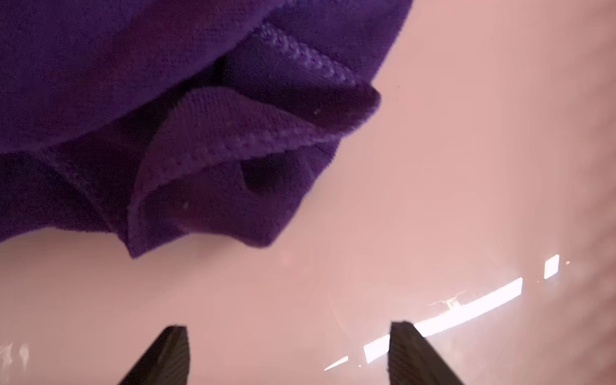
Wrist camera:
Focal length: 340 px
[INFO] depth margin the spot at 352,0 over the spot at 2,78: 0.034 meters
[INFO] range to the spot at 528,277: 0.158 meters
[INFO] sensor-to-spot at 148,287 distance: 0.143 meters
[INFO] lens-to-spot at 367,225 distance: 0.146 meters
